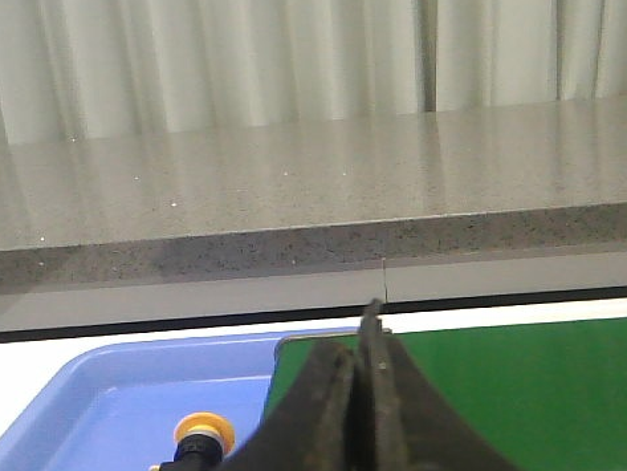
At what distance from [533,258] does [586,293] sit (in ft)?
0.215

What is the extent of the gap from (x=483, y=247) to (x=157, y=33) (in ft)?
2.385

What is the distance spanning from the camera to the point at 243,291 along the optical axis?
619 millimetres

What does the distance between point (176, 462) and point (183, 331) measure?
243 millimetres

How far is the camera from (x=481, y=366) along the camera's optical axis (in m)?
0.385

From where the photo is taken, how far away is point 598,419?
0.325 meters

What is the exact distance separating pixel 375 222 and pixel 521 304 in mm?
162

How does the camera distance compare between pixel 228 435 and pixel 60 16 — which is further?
pixel 60 16

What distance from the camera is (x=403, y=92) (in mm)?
1079

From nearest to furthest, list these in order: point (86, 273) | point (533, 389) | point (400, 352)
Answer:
1. point (400, 352)
2. point (533, 389)
3. point (86, 273)

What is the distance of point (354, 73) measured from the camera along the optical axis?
42.43 inches

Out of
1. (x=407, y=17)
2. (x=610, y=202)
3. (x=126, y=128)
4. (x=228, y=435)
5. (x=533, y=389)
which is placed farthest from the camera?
(x=126, y=128)

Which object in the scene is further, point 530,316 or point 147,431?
point 530,316

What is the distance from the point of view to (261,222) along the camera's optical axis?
617 mm

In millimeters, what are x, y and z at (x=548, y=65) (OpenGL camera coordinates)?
(378, 273, -1035)

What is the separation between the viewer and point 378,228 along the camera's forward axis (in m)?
0.586

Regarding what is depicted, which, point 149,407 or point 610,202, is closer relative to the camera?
point 149,407

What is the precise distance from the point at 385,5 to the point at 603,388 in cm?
81.2

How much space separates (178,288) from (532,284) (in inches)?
13.00

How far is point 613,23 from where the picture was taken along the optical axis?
1001mm

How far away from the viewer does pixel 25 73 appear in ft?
3.574

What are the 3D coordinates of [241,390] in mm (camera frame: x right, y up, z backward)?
(-55, -120, -511)

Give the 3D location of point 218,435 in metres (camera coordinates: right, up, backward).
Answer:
(-0.060, -0.126, -0.418)
